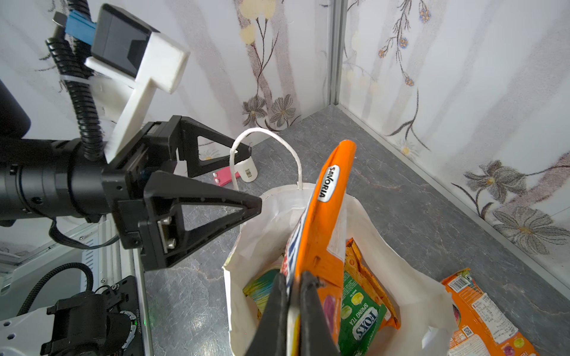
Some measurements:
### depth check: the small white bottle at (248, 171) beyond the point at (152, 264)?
Yes

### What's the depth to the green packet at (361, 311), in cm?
27.0 centimetres

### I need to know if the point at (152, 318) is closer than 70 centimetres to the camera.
Yes

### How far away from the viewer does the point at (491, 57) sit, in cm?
35.0 centimetres

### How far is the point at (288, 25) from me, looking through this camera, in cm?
52.0 centimetres

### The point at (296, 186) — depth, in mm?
258 millimetres

